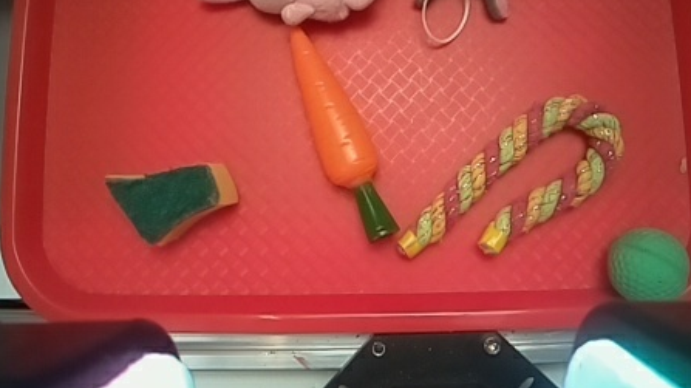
In which direction, leftward or rightward from the camera, would a sideways sweep of the pale green ball bring it into contact with the green sponge?
leftward

If I nudge the toy carrot closer to the green sponge, which way does it travel in the photo, right or left?
left

If a printed copy of the photo were rotated by 180 degrees twice, where would the pale green ball be, right or left?
right

